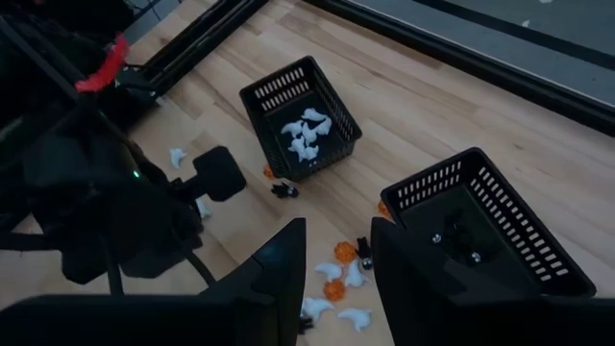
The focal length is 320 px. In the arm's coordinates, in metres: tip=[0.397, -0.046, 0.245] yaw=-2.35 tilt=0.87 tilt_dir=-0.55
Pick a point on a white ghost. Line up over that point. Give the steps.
White ghost: pixel (357, 315)
Spot straight below the gripper: (384, 301)
Gap right in the picture ~ -0.028 m
Gap up in the picture ~ -0.013 m
Picture right, in the arm's axes = (cos(yaw), sin(yaw)) = (cos(-2.35), sin(-2.35)) = (-0.703, -0.711)
Picture up, in the arm's axes = (-sin(yaw), cos(yaw)) = (0.711, -0.703)
Move = gap right * picture right + gap up * picture up = -0.028 * (-0.703, -0.711) + (-0.013) * (0.711, -0.703) = (0.010, 0.029) m
New position = tip + move = (0.397, -0.046) + (0.010, 0.029) = (0.407, -0.017) m
Distance to move = sqrt(0.010**2 + 0.029**2) = 0.031 m
Lined up already (within 0.02 m)? 0.031 >= 0.02, so no
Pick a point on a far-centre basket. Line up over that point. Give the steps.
Far-centre basket: pixel (295, 89)
Spot straight below the gripper: (384, 301)
Gap right in the picture ~ -0.094 m
Gap up in the picture ~ 0.291 m
Picture right, in the arm's axes = (cos(yaw), sin(yaw)) = (cos(-2.35), sin(-2.35)) = (-0.703, -0.711)
Picture up, in the arm's axes = (-sin(yaw), cos(yaw)) = (0.711, -0.703)
Move = gap right * picture right + gap up * picture up = -0.094 * (-0.703, -0.711) + 0.291 * (0.711, -0.703) = (0.273, -0.138) m
New position = tip + move = (0.397, -0.046) + (0.273, -0.138) = (0.670, -0.184) m
Distance to move = sqrt(0.273**2 + (-0.138)**2) = 0.306 m
Lined up already (within 0.02 m)? 0.306 >= 0.02, so no
